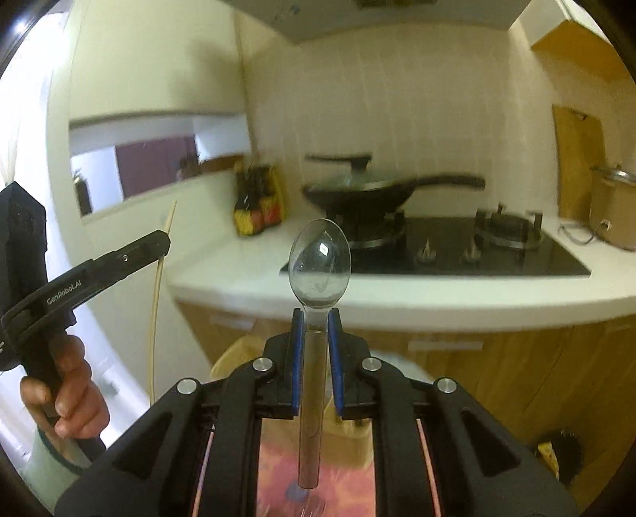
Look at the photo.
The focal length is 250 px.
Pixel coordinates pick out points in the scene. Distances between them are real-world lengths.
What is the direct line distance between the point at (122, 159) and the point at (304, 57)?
approx. 63.1 inches
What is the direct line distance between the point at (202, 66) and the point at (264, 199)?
approx. 24.0 inches
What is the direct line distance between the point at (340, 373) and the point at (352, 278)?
approx. 15.7 inches
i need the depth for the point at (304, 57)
approx. 28.8 inches
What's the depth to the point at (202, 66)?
approx. 24.7 inches
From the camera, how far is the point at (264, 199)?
approx. 34.8 inches
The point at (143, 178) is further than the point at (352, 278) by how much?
approx. 33.8 inches
